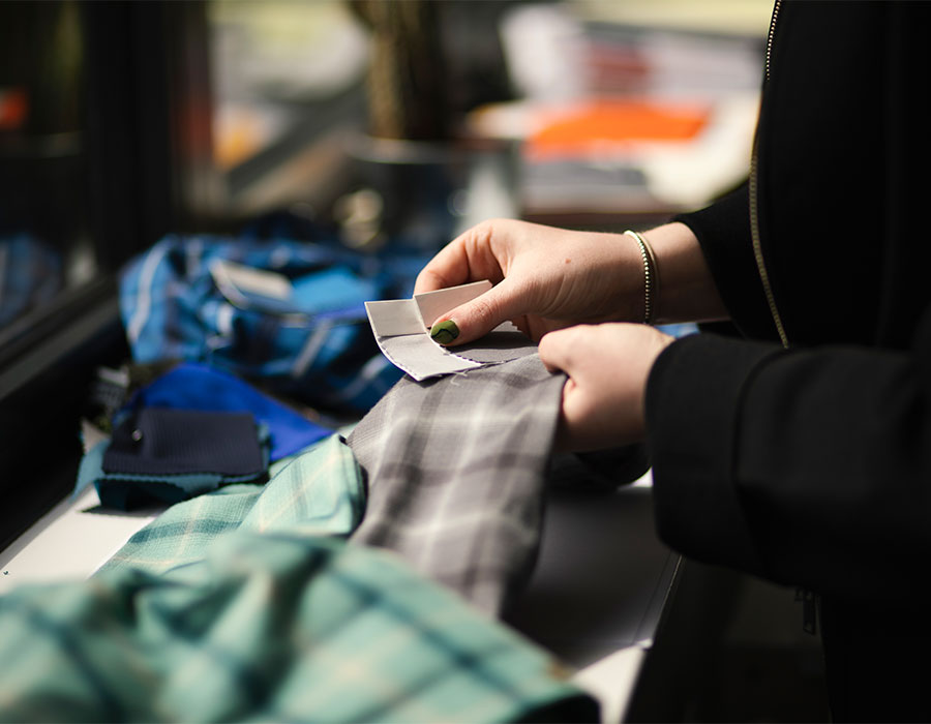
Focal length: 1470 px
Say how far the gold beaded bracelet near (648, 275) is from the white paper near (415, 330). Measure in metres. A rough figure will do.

~0.16 metres.

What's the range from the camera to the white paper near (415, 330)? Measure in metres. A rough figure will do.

~0.97 metres.

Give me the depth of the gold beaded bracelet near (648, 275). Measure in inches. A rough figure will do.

~39 inches.

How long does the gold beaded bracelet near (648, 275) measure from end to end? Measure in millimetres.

~61 millimetres.

